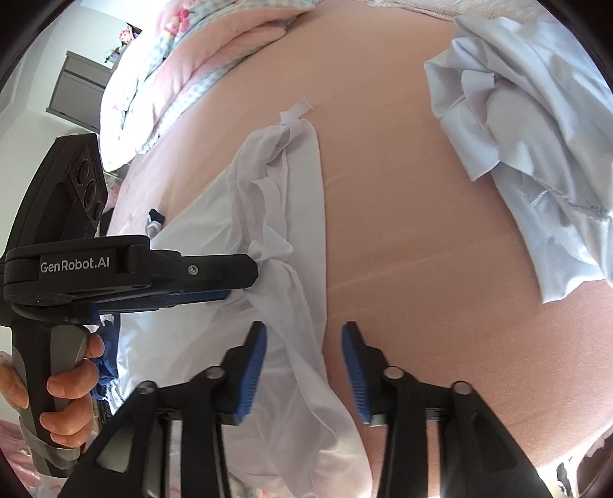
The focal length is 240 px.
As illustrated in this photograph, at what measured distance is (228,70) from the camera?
0.512 m

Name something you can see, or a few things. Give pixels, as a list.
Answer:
- crumpled pale blue garment (536,126)
- pink checked quilt (184,77)

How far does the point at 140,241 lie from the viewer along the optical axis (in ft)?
0.332

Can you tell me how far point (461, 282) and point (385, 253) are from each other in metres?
0.052

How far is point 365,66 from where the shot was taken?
20.3 centimetres

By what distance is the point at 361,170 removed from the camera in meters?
0.168

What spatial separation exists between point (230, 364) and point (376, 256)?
108 millimetres

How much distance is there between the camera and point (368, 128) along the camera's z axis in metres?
0.175

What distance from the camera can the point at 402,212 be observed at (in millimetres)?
143

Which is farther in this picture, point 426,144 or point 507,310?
point 426,144

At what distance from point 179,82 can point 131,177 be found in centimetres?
54.0

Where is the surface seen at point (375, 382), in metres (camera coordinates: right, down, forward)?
(0.025, 0.042, 0.076)

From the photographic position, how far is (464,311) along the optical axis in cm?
10.9

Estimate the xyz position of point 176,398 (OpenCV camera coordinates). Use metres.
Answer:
(-0.046, 0.047, 0.065)

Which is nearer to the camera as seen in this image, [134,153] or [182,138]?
[182,138]

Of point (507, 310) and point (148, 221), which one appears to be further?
point (148, 221)

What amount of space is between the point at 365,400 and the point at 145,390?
0.258 feet

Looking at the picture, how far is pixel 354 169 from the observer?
6.74 inches
